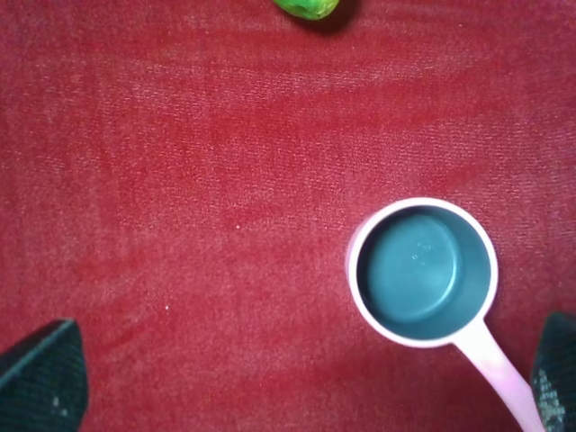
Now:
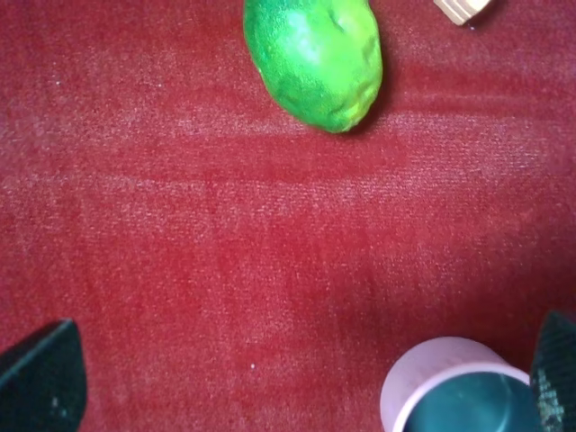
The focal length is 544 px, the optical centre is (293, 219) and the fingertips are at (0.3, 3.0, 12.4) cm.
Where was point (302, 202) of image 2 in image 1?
[285, 88]
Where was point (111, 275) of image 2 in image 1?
[121, 143]
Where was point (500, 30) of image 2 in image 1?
out of view
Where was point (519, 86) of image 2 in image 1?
[464, 1]
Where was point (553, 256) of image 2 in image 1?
[493, 142]
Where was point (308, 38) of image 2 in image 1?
out of view
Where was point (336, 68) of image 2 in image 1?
out of view
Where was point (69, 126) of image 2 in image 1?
[95, 17]
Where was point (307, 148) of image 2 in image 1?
[290, 44]
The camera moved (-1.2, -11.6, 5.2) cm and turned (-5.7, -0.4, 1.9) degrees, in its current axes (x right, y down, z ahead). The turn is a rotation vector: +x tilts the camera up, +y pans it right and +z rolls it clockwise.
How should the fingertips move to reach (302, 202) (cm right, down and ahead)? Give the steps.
Match in image 1: (285, 88)
Lens distortion: small
Corrected for the turn = (285, 88) rotated by (5.7, 0.4, -1.9) degrees = (283, 29)
Parallax in y = 29 - 202 = -173 px
Pixels from centre = 29 - 219 = -190 px
Depth = (focal length × move down - pixels from centre × move ahead) / parallax = (544 × (-11.6) - (-190) × 5.2) / (-173) = (-6310.4 - (-988)) / (-173) = -5322.4 / (-173) = 30.8 cm
Right of the camera = (x - centre x) × depth / focal length = (302 - 293) × 30.8 / 544 = 0.5 cm
Down from the camera = (y - centre y) × depth / focal length = (202 - 219) × 30.8 / 544 = -1.0 cm
Offset = (right, down, depth) - fingertips = (0.5, -1.0, 30.8) - (0.3, 3.0, 12.4) = (0.2, -4.0, 18.4) cm
Between the fingers? no
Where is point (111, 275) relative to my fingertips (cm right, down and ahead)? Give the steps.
Match in image 1: (121, 143)
Lens distortion: small
Corrected for the turn = (121, 143) rotated by (5.7, 0.4, -1.9) degrees = (119, 93)
Parallax in y = 93 - 275 = -182 px
Pixels from centre = 93 - 219 = -126 px
Depth = (focal length × move down - pixels from centre × move ahead) / parallax = (544 × (-11.6) - (-126) × 5.2) / (-182) = (-6310.4 - (-655.2)) / (-182) = -5655.2 / (-182) = 31.1 cm
Right of the camera = (x - centre x) × depth / focal length = (111 - 293) × 31.1 / 544 = -10.4 cm
Down from the camera = (y - centre y) × depth / focal length = (275 - 219) × 31.1 / 544 = 3.2 cm
Offset = (right, down, depth) - fingertips = (-10.4, 3.2, 31.1) - (0.3, 3.0, 12.4) = (-10.7, 0.2, 18.7) cm
Between the fingers? no
